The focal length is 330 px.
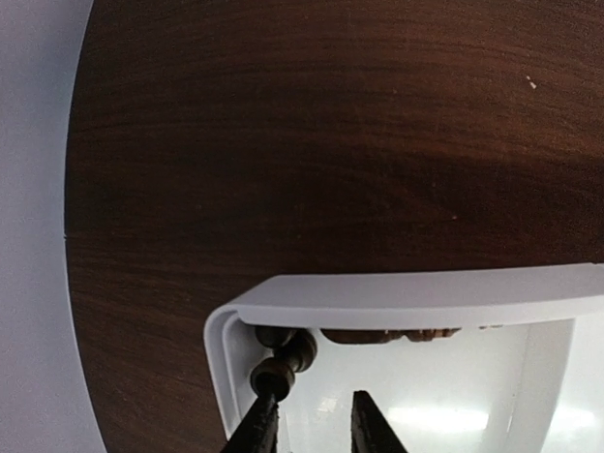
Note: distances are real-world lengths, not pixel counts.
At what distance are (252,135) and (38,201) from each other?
0.505 ft

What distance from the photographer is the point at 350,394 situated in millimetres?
119

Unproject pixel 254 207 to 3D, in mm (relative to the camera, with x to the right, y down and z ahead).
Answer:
(-19, -7, 126)

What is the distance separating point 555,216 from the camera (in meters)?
0.096

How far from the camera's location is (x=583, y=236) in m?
0.092

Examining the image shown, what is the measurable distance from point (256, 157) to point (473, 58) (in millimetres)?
93

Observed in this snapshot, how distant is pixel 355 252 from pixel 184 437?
143 millimetres

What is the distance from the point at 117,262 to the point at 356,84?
0.140m

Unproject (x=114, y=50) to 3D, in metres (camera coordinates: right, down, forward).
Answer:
(-0.104, -0.097, 0.143)

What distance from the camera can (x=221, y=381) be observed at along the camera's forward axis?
3.51 inches

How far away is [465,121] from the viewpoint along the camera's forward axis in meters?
0.103

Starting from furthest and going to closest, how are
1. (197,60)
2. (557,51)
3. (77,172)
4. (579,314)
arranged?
(77,172) > (197,60) > (557,51) > (579,314)

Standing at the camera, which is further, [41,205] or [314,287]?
[41,205]

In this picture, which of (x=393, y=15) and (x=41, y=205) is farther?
(x=41, y=205)

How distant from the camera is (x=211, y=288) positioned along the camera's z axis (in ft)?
0.442

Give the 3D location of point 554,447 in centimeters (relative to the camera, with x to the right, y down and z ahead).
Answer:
(11.0, 9.6, 8.9)

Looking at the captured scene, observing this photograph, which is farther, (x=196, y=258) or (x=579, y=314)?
(x=196, y=258)

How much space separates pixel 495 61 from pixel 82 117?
0.205 m

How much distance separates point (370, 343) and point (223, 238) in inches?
2.79

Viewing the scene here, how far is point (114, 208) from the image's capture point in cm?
14.7

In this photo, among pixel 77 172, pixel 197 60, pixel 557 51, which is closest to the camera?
pixel 557 51

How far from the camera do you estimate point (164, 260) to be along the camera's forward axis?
14.1 centimetres

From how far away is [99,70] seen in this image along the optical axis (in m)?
0.146
